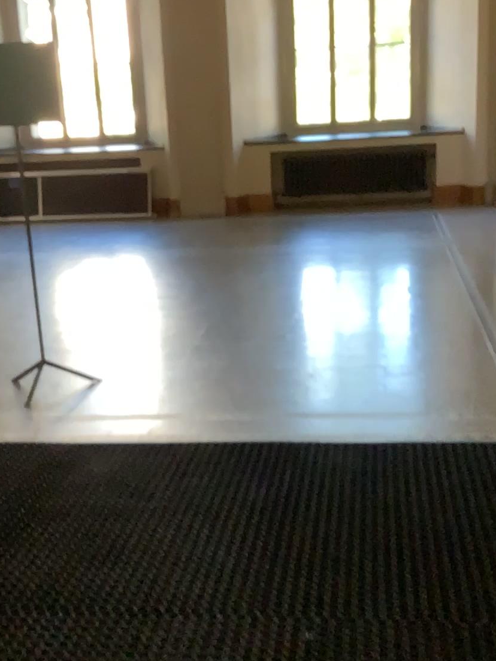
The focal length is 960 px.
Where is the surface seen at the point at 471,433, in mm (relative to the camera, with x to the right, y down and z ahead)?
(990, 456, 4271)

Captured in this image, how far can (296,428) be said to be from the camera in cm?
439

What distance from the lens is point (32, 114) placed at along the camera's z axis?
16.3 feet

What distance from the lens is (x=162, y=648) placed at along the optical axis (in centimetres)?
267

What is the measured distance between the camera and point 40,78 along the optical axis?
194 inches

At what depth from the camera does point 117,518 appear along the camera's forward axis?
3.55m

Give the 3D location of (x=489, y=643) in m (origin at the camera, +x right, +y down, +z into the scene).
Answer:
(0.66, 0.86, 2.63)

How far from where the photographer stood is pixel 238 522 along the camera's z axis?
3.46 meters

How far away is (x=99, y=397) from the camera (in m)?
4.95

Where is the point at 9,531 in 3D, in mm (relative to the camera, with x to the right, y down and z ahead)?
(-871, 736, 3469)

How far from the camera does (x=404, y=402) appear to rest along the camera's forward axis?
4.67 m

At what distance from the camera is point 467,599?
2.86 metres
